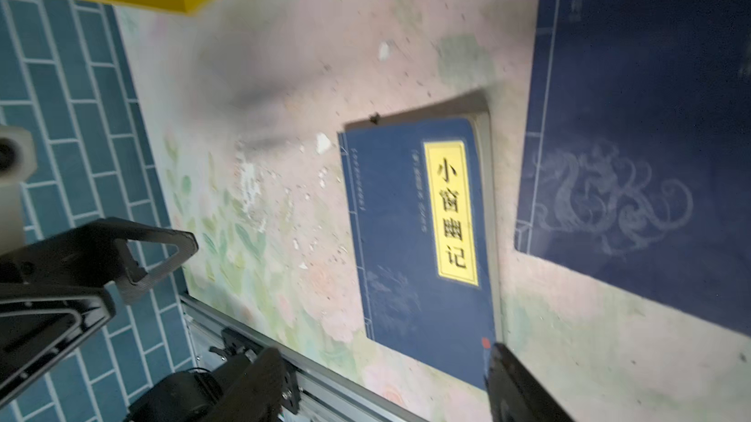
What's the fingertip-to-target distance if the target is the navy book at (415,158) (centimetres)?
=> 14.3 cm
